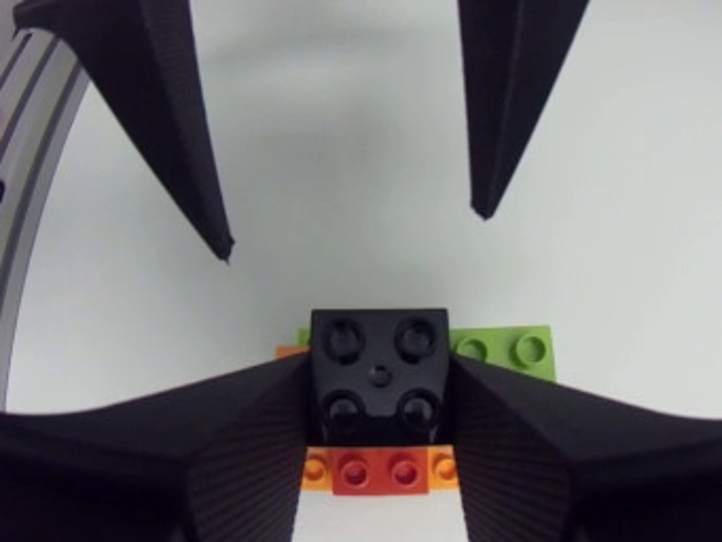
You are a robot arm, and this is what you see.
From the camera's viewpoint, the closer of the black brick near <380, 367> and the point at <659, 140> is the black brick near <380, 367>.
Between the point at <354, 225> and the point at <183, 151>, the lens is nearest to the point at <183, 151>.
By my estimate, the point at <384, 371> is 10.7 cm from the camera.
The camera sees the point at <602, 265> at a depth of 23.0 cm.
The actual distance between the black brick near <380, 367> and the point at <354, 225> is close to 14.5 cm.
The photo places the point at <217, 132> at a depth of 27.6 cm.
